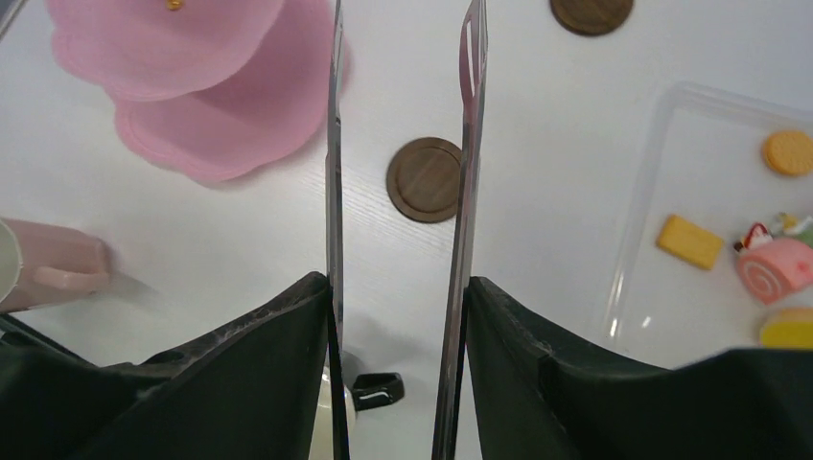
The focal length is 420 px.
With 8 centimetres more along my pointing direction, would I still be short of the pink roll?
Yes

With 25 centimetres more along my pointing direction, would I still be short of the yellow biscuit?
No

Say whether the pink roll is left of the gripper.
No

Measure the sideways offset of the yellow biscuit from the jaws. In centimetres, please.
About 28.3 centimetres to the right, I think.

